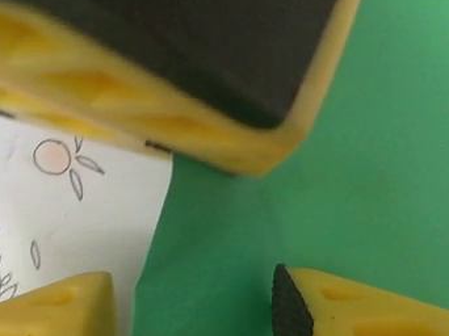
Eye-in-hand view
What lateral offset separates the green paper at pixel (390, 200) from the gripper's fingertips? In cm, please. 4.6 cm to the right or so.
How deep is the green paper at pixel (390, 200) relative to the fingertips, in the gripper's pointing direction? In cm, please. Still 2.9 cm.
